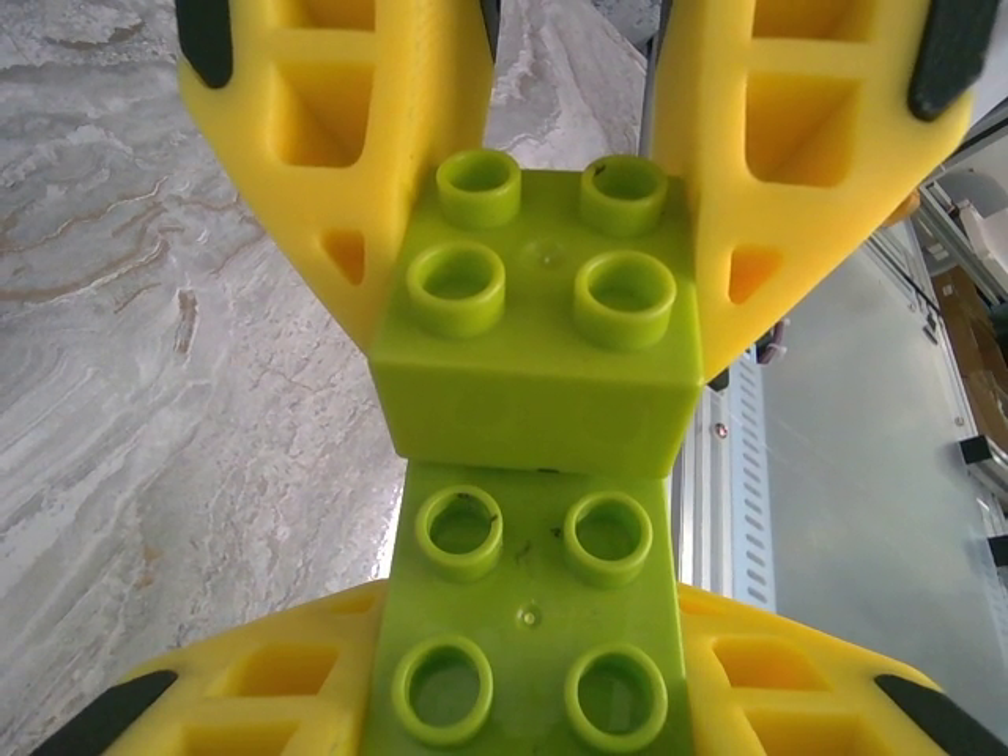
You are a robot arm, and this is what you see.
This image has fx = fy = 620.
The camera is 8.1 in above the table.
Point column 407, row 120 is 6.5 in above the table.
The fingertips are 5.0 in off the table.
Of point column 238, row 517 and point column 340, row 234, point column 238, row 517 is lower.
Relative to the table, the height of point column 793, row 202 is 7.3 in.
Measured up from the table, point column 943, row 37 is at 7.9 in.
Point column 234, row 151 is 5.9 in above the table.
